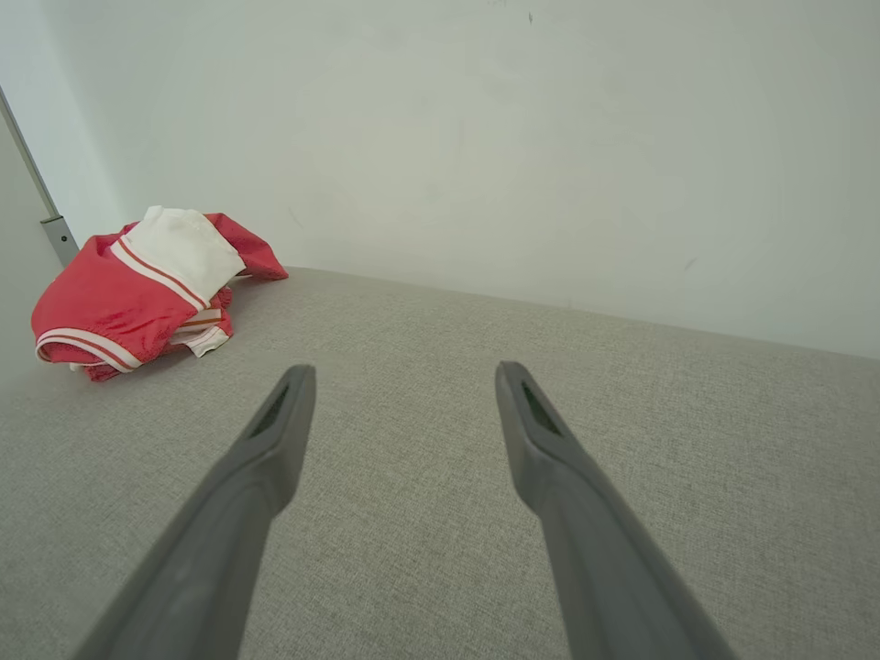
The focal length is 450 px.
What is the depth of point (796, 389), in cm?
28.1
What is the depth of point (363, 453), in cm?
26.6
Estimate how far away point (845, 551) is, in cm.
18.6
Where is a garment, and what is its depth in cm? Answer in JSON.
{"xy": [146, 284], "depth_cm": 37.9}
